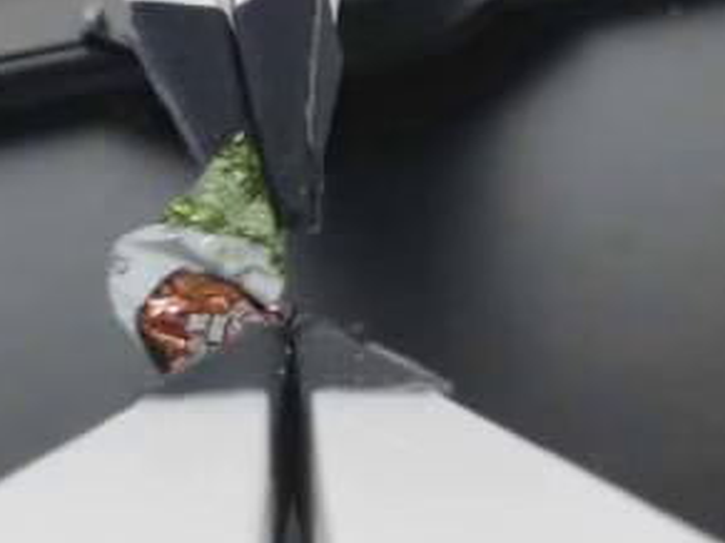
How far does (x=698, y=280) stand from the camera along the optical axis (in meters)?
0.475

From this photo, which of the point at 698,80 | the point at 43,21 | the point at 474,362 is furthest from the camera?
the point at 43,21

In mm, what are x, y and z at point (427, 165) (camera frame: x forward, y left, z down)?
(550, -22, -37)

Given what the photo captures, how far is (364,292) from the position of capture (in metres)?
0.502

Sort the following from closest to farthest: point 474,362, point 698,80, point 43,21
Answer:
point 474,362
point 698,80
point 43,21

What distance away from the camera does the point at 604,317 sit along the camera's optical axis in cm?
47.1

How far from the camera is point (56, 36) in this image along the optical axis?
2.235ft

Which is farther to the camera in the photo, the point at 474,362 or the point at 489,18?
the point at 489,18

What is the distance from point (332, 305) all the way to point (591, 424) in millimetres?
100

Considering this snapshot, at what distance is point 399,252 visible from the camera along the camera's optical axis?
0.514m

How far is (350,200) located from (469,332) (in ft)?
0.284

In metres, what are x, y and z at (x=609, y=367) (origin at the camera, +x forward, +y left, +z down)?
(0.453, -0.070, 0.027)

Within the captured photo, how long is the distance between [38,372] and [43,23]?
23.8cm

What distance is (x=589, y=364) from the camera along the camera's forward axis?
17.96 inches

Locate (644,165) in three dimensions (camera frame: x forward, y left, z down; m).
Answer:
(0.525, -0.092, -0.035)

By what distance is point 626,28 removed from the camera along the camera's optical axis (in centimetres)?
59.5

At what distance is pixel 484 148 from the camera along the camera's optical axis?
552 mm

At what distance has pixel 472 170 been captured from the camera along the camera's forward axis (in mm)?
543

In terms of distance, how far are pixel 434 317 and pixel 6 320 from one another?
0.482 feet

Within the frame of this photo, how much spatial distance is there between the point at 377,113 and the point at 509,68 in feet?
0.170

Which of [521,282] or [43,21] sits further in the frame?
[43,21]

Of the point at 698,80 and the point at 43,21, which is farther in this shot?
the point at 43,21
